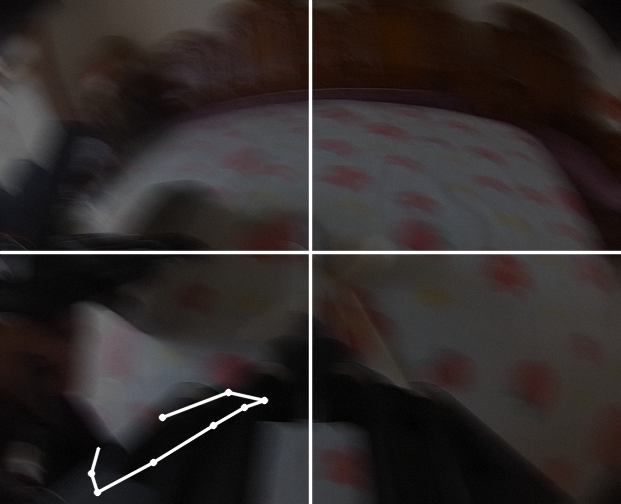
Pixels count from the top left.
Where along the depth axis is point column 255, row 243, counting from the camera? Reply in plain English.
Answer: Point column 255, row 243 appears at a camera distance of 288 millimeters.
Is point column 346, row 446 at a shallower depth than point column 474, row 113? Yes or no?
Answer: yes
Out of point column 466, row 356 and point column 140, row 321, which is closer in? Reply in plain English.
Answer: Comparing point column 466, row 356 and point column 140, row 321, the smaller distance from the camera belongs to point column 466, row 356.
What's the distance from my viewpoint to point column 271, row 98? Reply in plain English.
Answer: The camera depth at point column 271, row 98 is 1149 millimeters.
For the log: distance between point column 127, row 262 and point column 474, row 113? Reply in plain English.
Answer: Taking depth into account, point column 127, row 262 and point column 474, row 113 are 1051 millimeters apart.
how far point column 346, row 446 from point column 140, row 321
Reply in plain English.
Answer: The 3D distance between point column 346, row 446 and point column 140, row 321 comes to 230 millimeters.
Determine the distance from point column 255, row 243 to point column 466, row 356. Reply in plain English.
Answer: Point column 255, row 243 and point column 466, row 356 sit about 253 millimeters from each other.
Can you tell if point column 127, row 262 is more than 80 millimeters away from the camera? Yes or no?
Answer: yes
